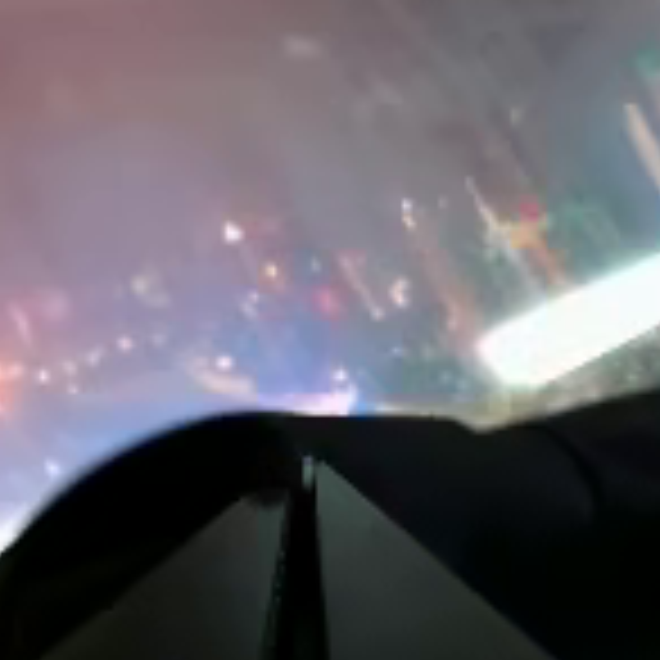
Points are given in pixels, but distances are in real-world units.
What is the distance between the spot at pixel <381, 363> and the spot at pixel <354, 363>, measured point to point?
0.6 inches

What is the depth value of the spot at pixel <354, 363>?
19.8 inches

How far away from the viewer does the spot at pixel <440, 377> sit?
20.6 inches

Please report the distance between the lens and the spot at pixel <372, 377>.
19.8 inches

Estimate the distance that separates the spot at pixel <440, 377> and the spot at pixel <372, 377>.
1.5 inches

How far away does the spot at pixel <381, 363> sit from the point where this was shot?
20.1 inches

